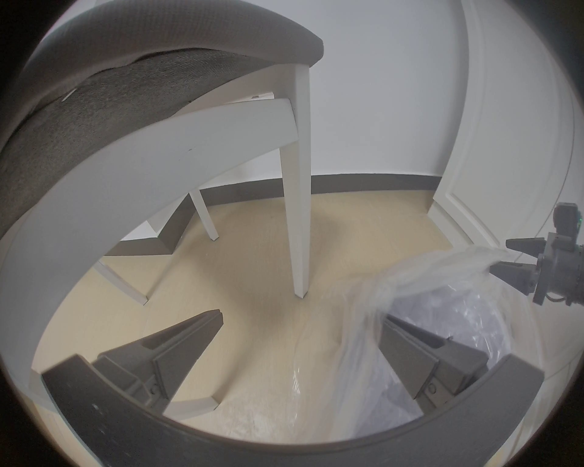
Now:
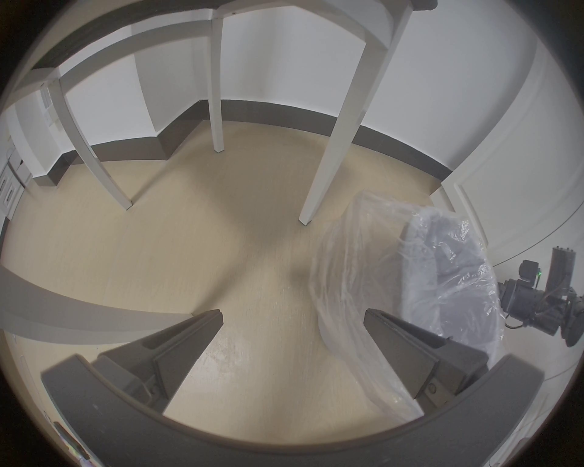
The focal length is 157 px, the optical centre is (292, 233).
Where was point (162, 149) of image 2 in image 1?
[165, 246]
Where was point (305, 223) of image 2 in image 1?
[301, 295]
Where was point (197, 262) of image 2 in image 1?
[210, 350]
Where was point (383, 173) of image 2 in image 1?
[372, 212]
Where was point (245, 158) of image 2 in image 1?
[238, 241]
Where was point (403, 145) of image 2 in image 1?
[384, 175]
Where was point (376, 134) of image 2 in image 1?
[355, 176]
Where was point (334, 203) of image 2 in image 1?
[328, 265]
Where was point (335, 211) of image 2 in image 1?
[331, 273]
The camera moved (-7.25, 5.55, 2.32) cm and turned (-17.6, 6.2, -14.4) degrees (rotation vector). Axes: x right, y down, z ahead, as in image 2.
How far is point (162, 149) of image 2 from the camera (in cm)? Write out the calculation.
Same point in image 1: (165, 246)
Lens distortion: too large to triangulate
Depth by eye ~ 36.5 cm
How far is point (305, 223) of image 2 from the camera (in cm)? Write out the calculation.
Same point in image 1: (301, 295)
Lens distortion: small
Corrected for the turn = (301, 295) rotated by (17.6, -6.2, 14.4) degrees = (275, 243)
Parallax in x = 275 - 305 = -30 px
Pixels from centre = 275 - 292 = -17 px
Depth = (focal length * move right - pixels from centre * move ahead) / parallax = (157 * (-7.25) - (-17) * 2.32) / (-30) = (-1138.25 - (-39.44)) / (-30) = -1098.81 / (-30) = 36.6 cm
